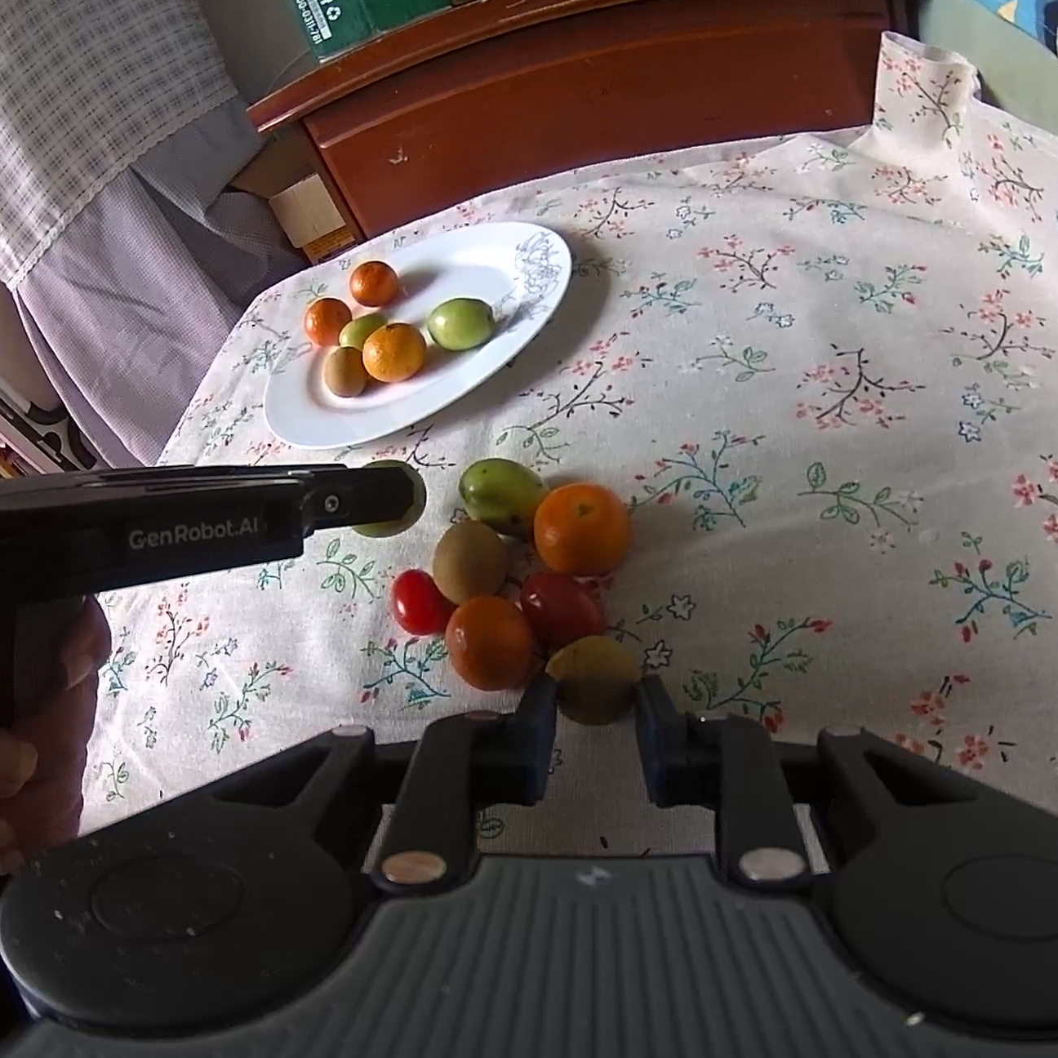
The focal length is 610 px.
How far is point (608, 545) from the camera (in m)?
0.203
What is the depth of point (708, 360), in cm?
26.5
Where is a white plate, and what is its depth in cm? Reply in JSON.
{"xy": [516, 267], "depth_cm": 34.3}
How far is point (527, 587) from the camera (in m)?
0.199
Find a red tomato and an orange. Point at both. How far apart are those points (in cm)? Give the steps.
Red tomato: at (561, 610), depth ≈ 19.3 cm
Orange: at (580, 525), depth ≈ 20.1 cm
Offset in the image plane ≈ 2.8 cm
Depth offset = 20.1 − 19.3 = 0.8 cm
Total distance = √(offset in the image plane² + depth offset²) = √(2.8² + 0.8²) = 2.9 cm
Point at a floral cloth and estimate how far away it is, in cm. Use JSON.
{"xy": [915, 396], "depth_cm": 21.8}
